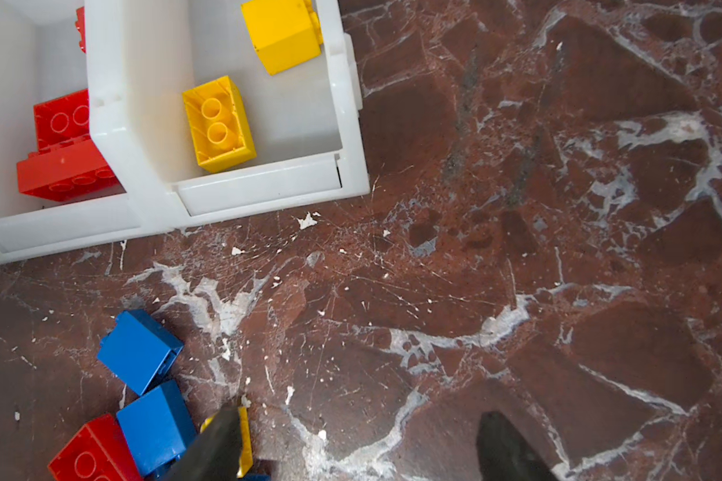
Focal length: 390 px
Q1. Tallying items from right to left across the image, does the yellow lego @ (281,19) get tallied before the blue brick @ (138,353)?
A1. yes

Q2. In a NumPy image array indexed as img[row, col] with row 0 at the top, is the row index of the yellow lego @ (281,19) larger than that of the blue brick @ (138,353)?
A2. no

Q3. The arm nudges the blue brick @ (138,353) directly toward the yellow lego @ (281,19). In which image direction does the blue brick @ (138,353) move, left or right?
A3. right

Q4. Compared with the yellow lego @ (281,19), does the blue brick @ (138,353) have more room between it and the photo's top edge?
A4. yes

